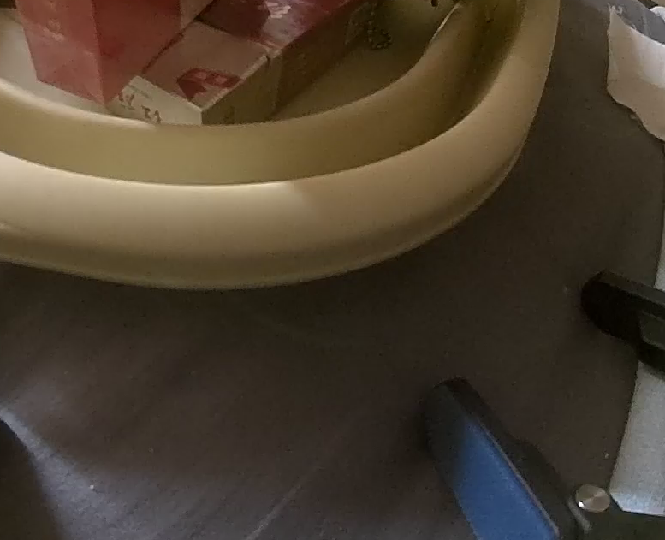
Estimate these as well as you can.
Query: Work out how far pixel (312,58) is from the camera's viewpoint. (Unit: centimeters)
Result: Estimated at 15 centimeters.
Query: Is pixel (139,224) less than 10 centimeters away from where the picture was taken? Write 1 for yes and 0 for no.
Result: 1
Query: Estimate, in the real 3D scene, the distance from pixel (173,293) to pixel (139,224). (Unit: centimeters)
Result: Close to 5 centimeters.
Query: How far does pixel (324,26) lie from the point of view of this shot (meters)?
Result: Estimated at 0.14 meters.
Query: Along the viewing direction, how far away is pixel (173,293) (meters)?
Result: Pixel (173,293) sits about 0.12 meters away.
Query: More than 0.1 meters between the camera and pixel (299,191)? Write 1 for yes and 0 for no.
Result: 0
